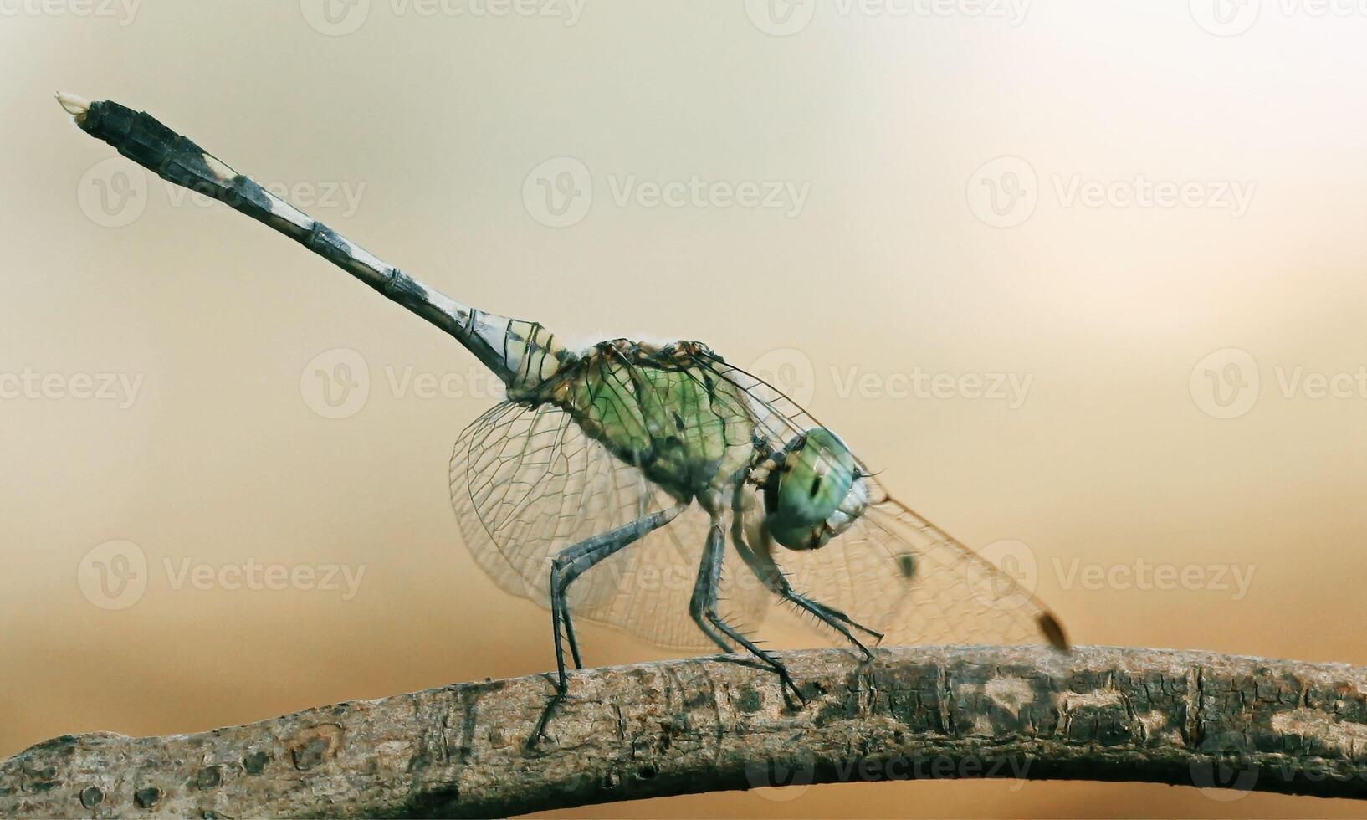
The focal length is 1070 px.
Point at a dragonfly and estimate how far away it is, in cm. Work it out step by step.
Position in the image: (652, 477)
Edge pixels: (64, 108), (1062, 648)
Size in pixels = √((1062 − 64)² + (648 − 108)²) = 1135 px
True size ≈ 3.9 cm
Depth = focal length × true size ÷ size in pixels = 1070 × 3.9 ÷ 1135 = 3.7 cm
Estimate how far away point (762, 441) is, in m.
0.036
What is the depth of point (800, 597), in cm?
3.6
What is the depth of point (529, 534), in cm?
3.8
